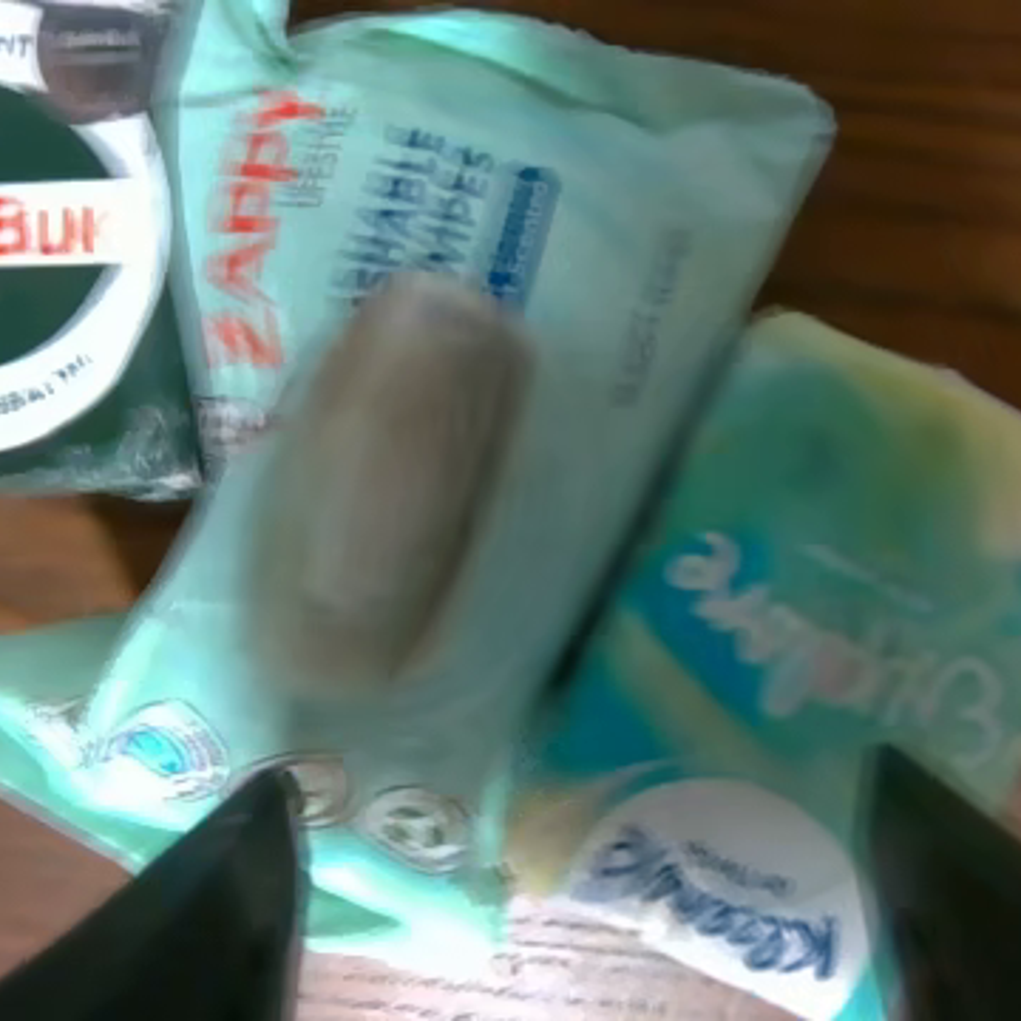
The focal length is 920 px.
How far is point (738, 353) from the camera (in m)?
0.11
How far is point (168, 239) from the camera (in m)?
0.11
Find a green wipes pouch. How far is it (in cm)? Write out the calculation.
Pixel: (894, 540)
Opposite edges: (668, 953), (975, 391)
Size in the image = √((975 - 668)² + (953 - 391)²) = 640 px
Real size ≈ 7.3 cm
Distance = focal length × real size / size in the image = 920 × 7.3 / 640 = 10.5 cm
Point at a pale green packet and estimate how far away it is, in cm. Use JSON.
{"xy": [543, 165], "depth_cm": 9.8}
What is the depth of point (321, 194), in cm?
9.5
